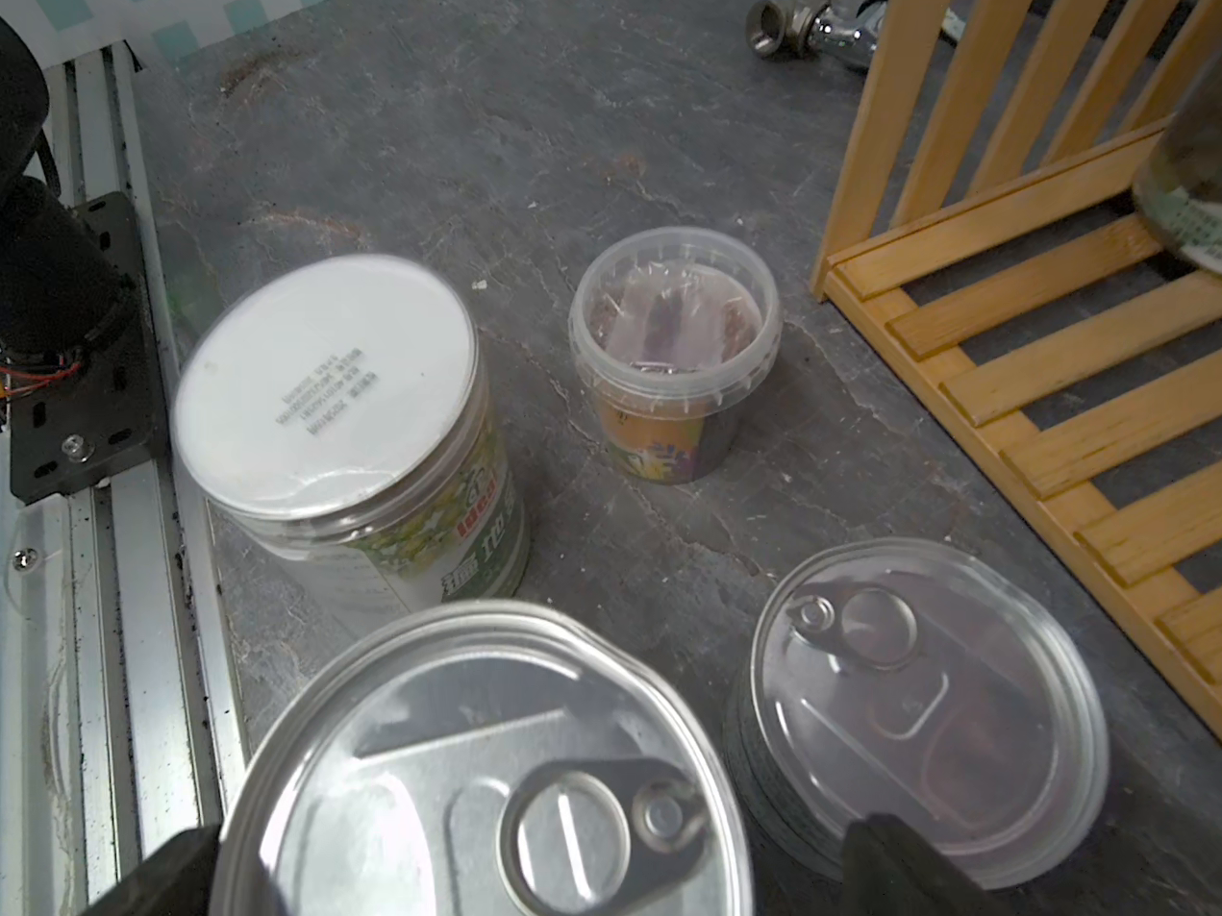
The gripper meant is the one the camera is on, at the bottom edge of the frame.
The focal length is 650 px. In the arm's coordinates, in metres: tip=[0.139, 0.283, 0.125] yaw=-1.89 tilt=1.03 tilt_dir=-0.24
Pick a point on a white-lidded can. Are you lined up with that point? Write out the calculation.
White-lidded can: at (328, 390)
Spot straight below the gripper: (540, 875)
Error right in the picture ≈ -0.058 m
Error up in the picture ≈ 0.106 m
Picture right, in the arm's axes = (cos(yaw), sin(yaw)) = (cos(-1.89), sin(-1.89)) = (-0.314, -0.949)
Picture up, in the arm's axes = (-sin(yaw), cos(yaw)) = (0.949, -0.314)
Move = error right × picture right + error up × picture up = -0.058 × (-0.314, -0.949) + 0.106 × (0.949, -0.314) = (0.119, 0.022) m
Goal = tip + move = (0.139, 0.283) + (0.119, 0.022) = (0.258, 0.305) m
Length of the move = √(0.119² + 0.022²) = 0.121 m
Lined up (within 0.02 m)? 0.121 ≥ 0.02, so no
